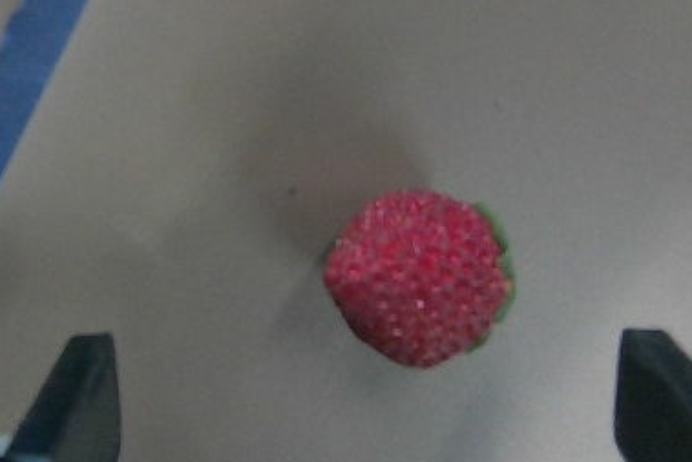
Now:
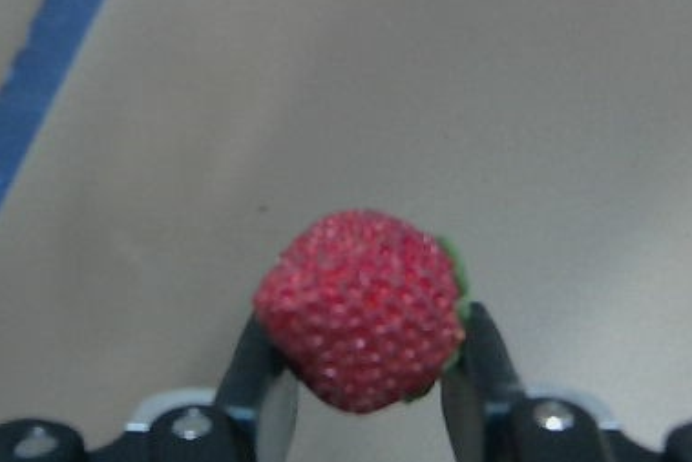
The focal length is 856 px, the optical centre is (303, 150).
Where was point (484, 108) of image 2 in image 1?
[534, 76]
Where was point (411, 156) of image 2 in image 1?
[454, 130]
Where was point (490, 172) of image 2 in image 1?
[539, 148]
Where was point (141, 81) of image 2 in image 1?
[154, 46]
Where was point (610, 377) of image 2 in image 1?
hidden
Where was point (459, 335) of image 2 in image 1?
moved
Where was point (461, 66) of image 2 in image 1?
[509, 28]
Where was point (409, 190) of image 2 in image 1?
[452, 169]
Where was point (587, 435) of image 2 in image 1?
on the gripper
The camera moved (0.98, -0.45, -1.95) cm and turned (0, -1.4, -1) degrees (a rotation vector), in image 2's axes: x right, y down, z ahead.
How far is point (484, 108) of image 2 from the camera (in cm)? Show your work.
Same point in image 1: (534, 76)
Lens distortion: small
Corrected for the turn = (534, 76) rotated by (0, 1.4, 1) degrees = (558, 80)
Parallax in x = 558 - 484 = 74 px
Pixels from centre = 558 - 303 = 255 px
Depth = (focal length * move right - pixels from centre * move ahead) / parallax = (856 * 0.98 - 255 * (-1.95)) / 74 = (838.88 - (-497.25)) / 74 = 1336.13 / 74 = 18.1 cm
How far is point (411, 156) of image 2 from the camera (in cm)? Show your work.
Same point in image 1: (454, 130)
Lens distortion: small
Corrected for the turn = (454, 130) rotated by (0, 1.4, 1) degrees = (476, 133)
Parallax in x = 476 - 411 = 65 px
Pixels from centre = 476 - 303 = 173 px
Depth = (focal length * move right - pixels from centre * move ahead) / parallax = (856 * 0.98 - 173 * (-1.95)) / 65 = (838.88 - (-337.35)) / 65 = 1176.23 / 65 = 18.1 cm
